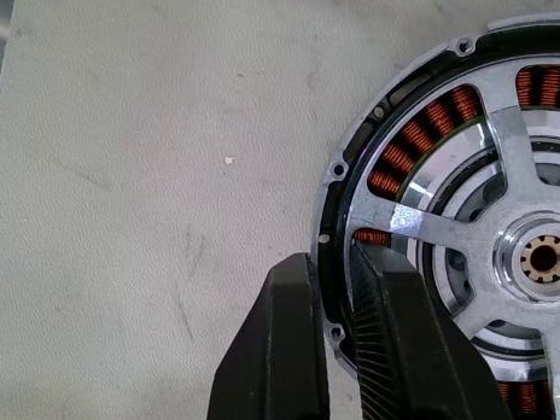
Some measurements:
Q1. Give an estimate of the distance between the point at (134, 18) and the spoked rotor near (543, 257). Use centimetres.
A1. About 12.6 cm apart.

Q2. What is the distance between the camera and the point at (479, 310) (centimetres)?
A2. Somewhere near 10.4 cm.

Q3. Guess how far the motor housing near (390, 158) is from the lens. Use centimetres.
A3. Roughly 11.1 cm from the viewpoint.

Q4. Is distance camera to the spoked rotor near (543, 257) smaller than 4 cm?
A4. no

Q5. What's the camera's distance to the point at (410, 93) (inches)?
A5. About 4.4 in.

